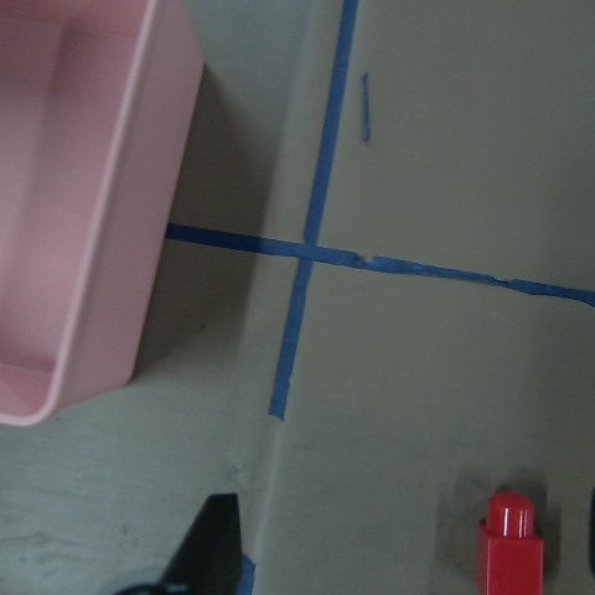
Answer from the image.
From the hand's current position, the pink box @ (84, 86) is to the left.
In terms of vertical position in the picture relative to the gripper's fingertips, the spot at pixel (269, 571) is further down.
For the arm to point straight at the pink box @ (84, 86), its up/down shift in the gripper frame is 6.7 inches up.
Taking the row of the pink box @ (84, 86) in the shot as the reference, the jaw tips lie below it.
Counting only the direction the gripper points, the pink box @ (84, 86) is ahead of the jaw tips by 9.1 inches.
